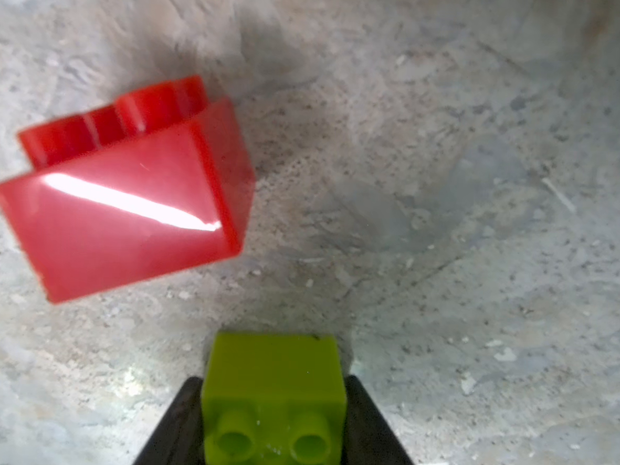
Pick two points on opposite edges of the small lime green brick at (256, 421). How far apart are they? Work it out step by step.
True size ≈ 3.1 cm
Opposite edges: (203, 420), (343, 425)
Apparent size = √((343 - 203)² + (425 - 420)²) = 140 px
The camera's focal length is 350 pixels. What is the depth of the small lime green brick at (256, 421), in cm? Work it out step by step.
Depth = focal length × true size / apparent size = 350 × 3.1 / 140 = 7.8 cm
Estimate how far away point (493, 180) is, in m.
0.082
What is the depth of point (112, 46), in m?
0.073
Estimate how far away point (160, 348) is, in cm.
9.8
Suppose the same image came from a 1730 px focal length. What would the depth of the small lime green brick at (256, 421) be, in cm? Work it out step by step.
Depth = focal length × true size / apparent size = 1730 × 3.1 / 140 = 38.3 cm
